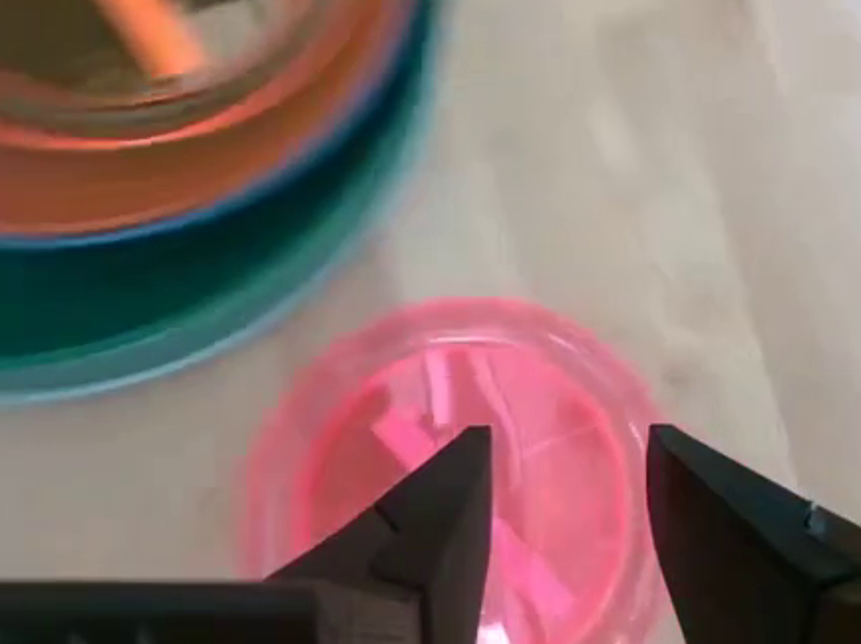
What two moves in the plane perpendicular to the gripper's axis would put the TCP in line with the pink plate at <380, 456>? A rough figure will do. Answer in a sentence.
Aligning the claw with the pink plate at <380, 456> in the tool frame takes 5 centimetres left and 6 centimetres down.
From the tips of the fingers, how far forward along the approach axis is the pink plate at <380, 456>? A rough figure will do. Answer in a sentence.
Along where the gripper points, the separation between its tips and the pink plate at <380, 456> is 11 centimetres.
